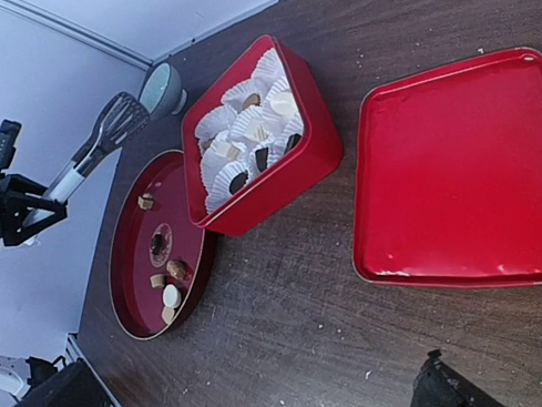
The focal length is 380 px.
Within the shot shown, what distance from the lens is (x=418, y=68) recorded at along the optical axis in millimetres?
327

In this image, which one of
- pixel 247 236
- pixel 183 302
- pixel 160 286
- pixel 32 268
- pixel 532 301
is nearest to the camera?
pixel 532 301

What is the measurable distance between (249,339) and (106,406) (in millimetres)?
416

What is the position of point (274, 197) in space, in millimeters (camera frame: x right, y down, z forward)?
(3, -6, 391)

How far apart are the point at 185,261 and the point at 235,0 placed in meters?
0.45

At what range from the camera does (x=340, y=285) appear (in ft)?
1.10

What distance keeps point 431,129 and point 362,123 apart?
7.0 centimetres

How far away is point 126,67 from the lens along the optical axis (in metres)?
0.87

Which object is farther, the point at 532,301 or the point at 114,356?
the point at 114,356

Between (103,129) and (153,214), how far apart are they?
22.9cm

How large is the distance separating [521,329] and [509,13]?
0.27 m

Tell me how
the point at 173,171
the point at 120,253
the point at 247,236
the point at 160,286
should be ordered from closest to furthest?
the point at 247,236 < the point at 160,286 < the point at 173,171 < the point at 120,253

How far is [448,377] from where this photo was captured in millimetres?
80

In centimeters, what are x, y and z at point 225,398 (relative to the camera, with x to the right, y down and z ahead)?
(-5.0, 22.6, 39.4)

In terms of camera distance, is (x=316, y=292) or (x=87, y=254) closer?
(x=316, y=292)

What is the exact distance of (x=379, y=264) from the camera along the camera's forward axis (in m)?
0.31

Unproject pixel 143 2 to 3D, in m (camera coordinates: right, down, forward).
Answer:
(-0.250, -0.399, 0.644)

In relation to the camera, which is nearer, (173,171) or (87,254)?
(173,171)

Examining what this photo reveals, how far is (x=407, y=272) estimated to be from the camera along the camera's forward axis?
0.29 meters

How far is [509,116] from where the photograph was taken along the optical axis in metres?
0.25

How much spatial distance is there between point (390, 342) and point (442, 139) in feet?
0.57

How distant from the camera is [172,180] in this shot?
601 mm

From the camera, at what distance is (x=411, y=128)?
320mm
